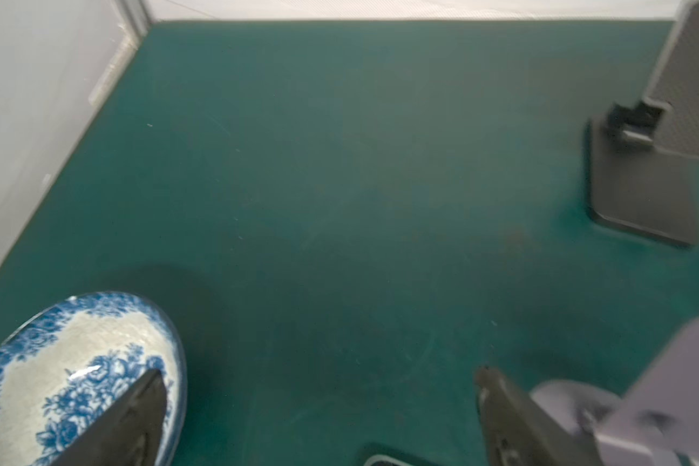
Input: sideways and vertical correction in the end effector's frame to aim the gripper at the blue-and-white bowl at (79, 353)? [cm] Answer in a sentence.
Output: To line the gripper up with the blue-and-white bowl at (79, 353) in its own frame, it should move 14.8 cm to the left and 10.3 cm down.
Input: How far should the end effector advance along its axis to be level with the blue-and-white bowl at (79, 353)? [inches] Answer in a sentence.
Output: The blue-and-white bowl at (79, 353) lies ahead of the gripper tips, along the gripper axis, by 3.9 in.
